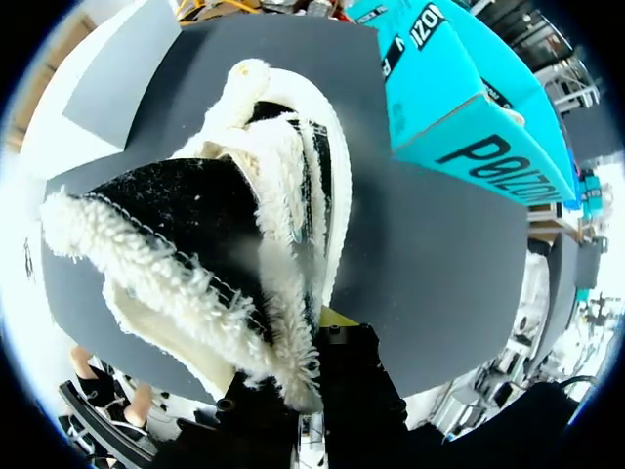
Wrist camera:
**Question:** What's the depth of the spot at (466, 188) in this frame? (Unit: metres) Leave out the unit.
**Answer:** 0.251

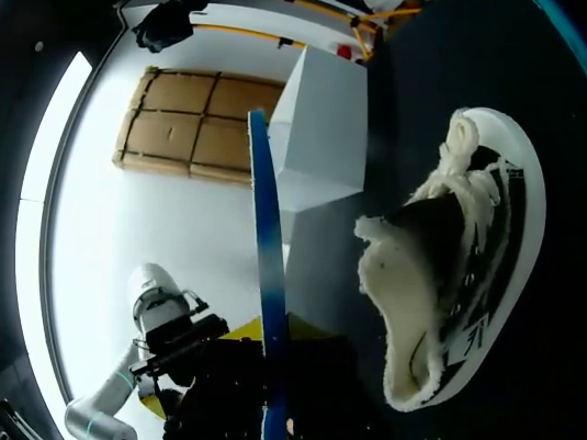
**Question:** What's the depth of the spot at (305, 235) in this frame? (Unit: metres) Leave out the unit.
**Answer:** 0.615

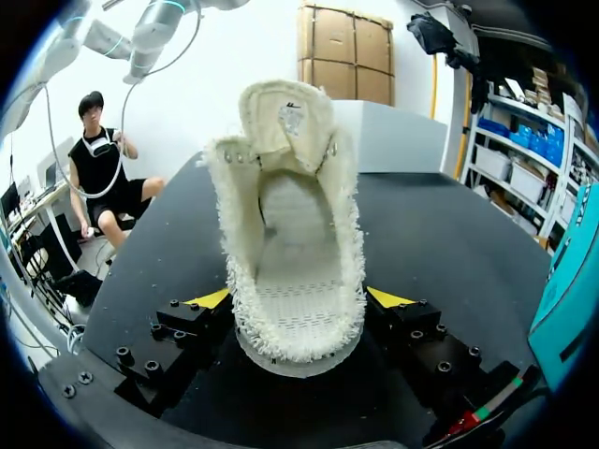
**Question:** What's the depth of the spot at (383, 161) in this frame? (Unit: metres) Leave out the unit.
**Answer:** 0.369

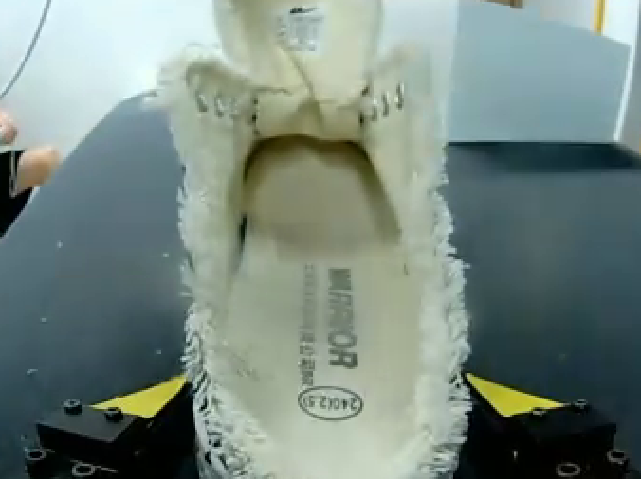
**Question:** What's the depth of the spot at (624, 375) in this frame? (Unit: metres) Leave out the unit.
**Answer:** 0.126

